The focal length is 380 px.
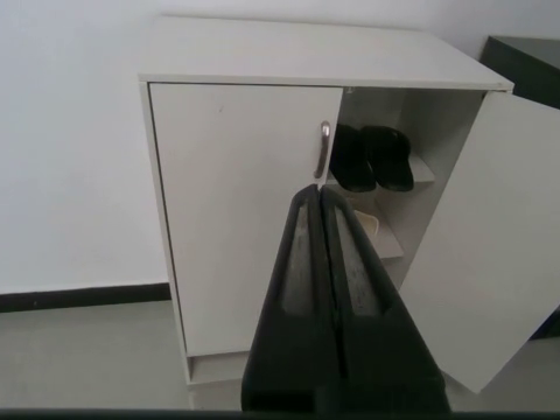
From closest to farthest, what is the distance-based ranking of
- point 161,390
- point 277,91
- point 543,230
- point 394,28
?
point 277,91 → point 543,230 → point 394,28 → point 161,390

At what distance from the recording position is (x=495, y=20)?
32.84 inches

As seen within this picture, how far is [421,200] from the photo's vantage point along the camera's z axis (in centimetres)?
84.3

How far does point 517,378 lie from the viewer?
116.1 centimetres

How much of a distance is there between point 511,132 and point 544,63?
0.219 meters

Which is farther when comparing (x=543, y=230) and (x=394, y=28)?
(x=394, y=28)

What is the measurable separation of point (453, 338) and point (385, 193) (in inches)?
15.46

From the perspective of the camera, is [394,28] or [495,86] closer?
[495,86]

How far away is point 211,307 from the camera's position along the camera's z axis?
2.663 ft

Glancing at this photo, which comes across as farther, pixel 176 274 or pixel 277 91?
pixel 176 274

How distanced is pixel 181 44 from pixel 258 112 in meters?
0.170

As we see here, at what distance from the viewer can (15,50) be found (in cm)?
73.2

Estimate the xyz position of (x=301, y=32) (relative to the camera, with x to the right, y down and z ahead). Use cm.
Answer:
(3.9, -32.5, 70.5)

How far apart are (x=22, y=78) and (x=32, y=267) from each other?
54.2 cm

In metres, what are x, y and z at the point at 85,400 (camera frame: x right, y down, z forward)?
(-0.490, 0.482, 0.972)

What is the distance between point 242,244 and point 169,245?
12.7 cm

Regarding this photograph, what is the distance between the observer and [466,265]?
30.87 inches

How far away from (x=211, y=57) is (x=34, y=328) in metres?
1.000

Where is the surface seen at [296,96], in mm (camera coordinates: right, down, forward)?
(24, -159, 540)

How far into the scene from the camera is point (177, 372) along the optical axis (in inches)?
41.84

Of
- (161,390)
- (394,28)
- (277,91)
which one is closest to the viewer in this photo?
(277,91)

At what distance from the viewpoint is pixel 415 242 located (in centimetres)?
87.0

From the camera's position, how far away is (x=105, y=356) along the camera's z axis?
107.4cm
